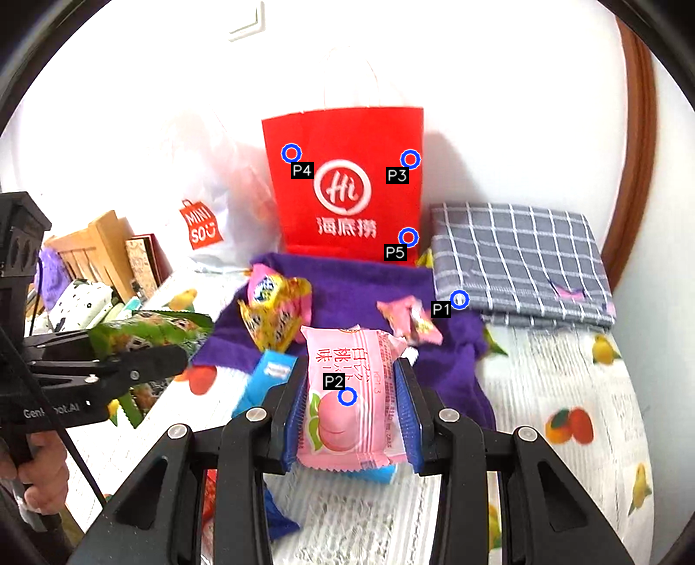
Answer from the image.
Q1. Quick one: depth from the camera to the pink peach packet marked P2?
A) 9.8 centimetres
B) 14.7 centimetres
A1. A) 9.8 centimetres

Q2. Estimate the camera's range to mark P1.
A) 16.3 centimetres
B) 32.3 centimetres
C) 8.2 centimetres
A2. B) 32.3 centimetres

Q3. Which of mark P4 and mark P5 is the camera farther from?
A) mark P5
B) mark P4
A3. A) mark P5

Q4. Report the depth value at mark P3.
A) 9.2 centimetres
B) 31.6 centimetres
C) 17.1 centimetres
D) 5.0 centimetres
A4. B) 31.6 centimetres

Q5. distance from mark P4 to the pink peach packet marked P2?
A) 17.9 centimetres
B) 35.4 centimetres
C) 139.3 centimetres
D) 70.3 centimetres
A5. B) 35.4 centimetres

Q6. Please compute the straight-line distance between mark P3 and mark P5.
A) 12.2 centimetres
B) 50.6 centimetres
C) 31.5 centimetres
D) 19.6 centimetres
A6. A) 12.2 centimetres

